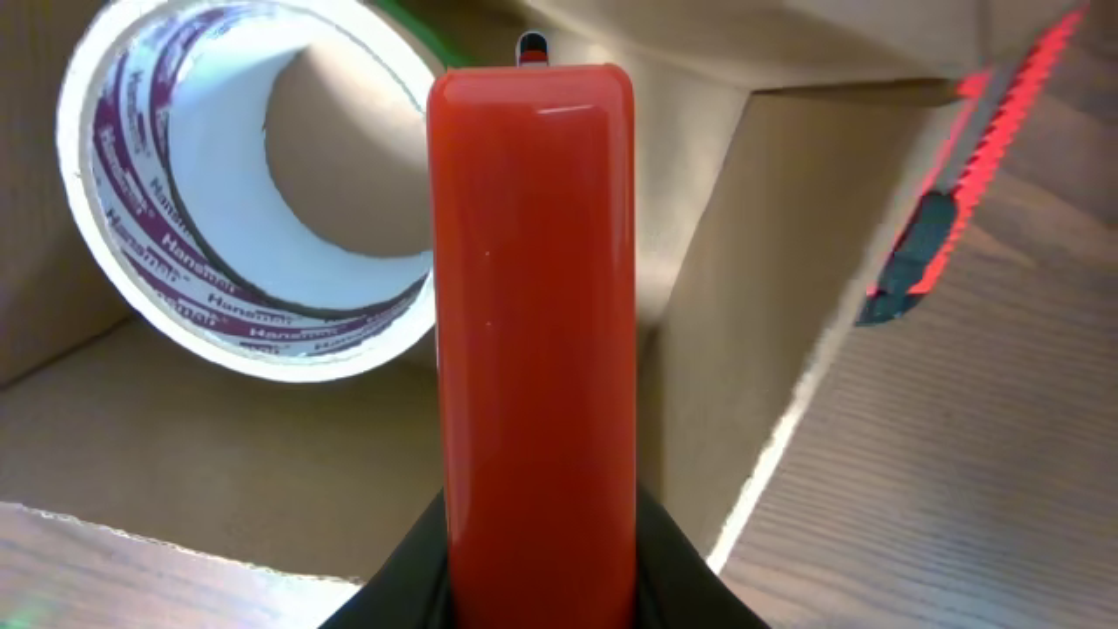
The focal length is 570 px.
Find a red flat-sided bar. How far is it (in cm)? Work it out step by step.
Position in the image: (528, 297)
Edges: (437, 349), (635, 347)
Size in pixels = sqrt((635 - 437)**2 + (349 - 347)**2) = 198 px
Actual size ~ 2.2 cm
Distance = focal length * actual size / size in pixels = 570 * 2.2 / 198 = 6.3 cm
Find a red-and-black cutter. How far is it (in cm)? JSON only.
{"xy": [952, 194], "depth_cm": 18.6}
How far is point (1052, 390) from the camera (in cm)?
22.3
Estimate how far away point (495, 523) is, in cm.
6.5
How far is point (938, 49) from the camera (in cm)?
9.1
